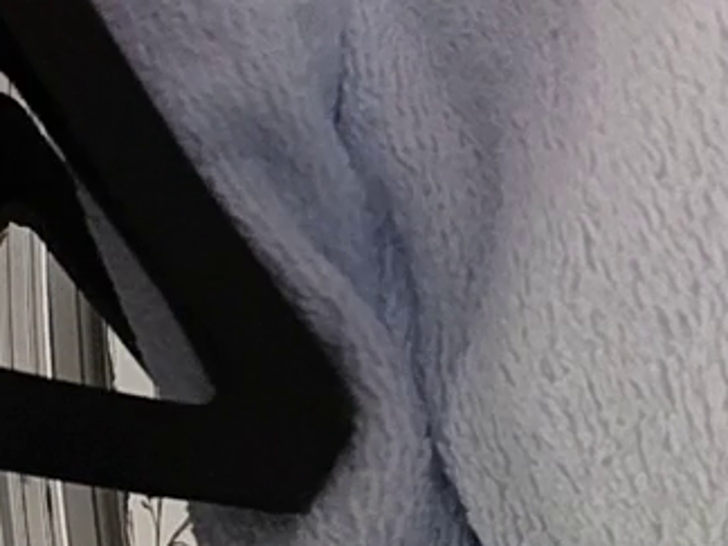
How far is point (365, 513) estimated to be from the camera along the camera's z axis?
81 millimetres

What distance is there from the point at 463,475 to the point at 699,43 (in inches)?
2.11

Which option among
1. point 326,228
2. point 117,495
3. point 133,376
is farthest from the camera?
point 117,495

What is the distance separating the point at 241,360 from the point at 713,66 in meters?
0.056

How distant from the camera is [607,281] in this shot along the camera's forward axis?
0.252 feet

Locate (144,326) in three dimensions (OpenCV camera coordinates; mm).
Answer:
(-24, 6, 80)

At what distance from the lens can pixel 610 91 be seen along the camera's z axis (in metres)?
0.077

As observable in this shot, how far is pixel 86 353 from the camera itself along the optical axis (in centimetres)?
22.2

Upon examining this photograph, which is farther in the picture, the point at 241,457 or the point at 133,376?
the point at 133,376

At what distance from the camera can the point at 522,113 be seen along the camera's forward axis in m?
0.086

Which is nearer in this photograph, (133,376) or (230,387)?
(230,387)

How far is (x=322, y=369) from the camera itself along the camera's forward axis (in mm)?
81

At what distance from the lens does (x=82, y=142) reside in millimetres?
68

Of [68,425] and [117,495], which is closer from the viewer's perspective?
[68,425]

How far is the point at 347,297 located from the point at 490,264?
17 millimetres

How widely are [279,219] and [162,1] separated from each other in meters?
0.028

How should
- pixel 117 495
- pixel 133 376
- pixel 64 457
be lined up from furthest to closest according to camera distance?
pixel 117 495
pixel 133 376
pixel 64 457

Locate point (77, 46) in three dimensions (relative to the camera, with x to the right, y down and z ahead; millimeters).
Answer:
(-27, -22, 68)

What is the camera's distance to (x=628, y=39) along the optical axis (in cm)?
7.5

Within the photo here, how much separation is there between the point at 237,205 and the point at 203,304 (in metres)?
0.013

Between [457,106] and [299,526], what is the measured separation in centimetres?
5.3

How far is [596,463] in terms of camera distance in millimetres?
78

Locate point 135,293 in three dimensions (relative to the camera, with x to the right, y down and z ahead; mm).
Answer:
(-24, 2, 79)
